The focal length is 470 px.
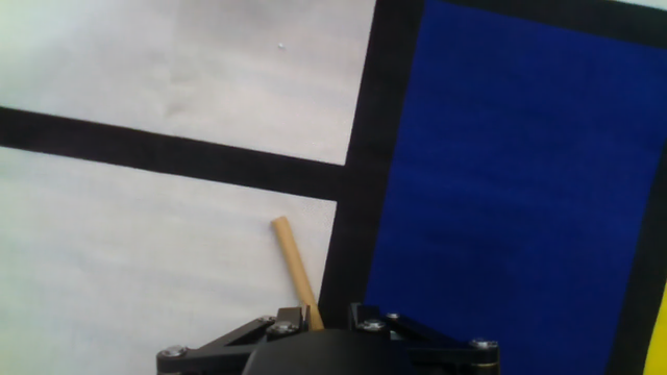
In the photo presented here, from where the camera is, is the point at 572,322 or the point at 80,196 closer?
the point at 80,196

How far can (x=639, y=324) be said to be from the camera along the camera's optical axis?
11.61 inches

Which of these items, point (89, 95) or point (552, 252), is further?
point (552, 252)

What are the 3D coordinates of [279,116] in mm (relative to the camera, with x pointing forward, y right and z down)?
(262, -32, -38)

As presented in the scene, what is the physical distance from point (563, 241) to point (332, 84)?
0.17 m

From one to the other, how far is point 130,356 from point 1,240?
95mm

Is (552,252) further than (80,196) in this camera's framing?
Yes

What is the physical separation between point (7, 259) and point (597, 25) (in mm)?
355

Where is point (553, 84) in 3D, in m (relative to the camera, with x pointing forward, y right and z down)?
(0.272, 0.125, -0.057)

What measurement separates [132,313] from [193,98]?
0.13m

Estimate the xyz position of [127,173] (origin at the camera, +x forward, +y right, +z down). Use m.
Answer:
(0.259, -0.115, -0.005)

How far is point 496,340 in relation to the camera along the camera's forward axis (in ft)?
0.95

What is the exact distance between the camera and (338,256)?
0.901 ft

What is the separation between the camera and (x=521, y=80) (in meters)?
0.27

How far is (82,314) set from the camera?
0.27 metres

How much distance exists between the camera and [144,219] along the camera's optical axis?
26.3 centimetres

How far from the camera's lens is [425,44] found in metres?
0.26

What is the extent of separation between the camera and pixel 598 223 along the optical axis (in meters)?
0.28

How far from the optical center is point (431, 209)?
276 millimetres

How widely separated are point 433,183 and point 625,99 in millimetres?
123

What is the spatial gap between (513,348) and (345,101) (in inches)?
7.15
